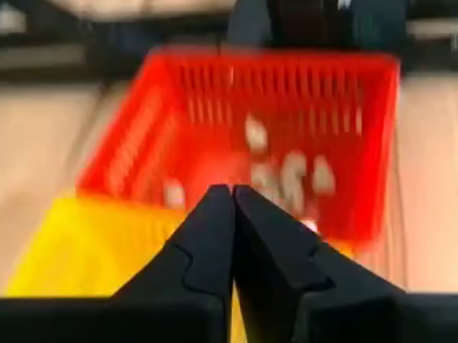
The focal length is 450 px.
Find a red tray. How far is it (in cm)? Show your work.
Location: (317, 94)
Edge pixels: (124, 102), (389, 156)
Size in the image = √((389 - 124)² + (156 - 102)²) = 270 px
Actual size ≈ 15.0 cm
Depth = focal length × actual size / size in the image = 450 × 15.0 / 270 = 25.0 cm
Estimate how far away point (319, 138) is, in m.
0.280
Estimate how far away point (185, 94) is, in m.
0.302
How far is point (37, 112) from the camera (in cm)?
38.3
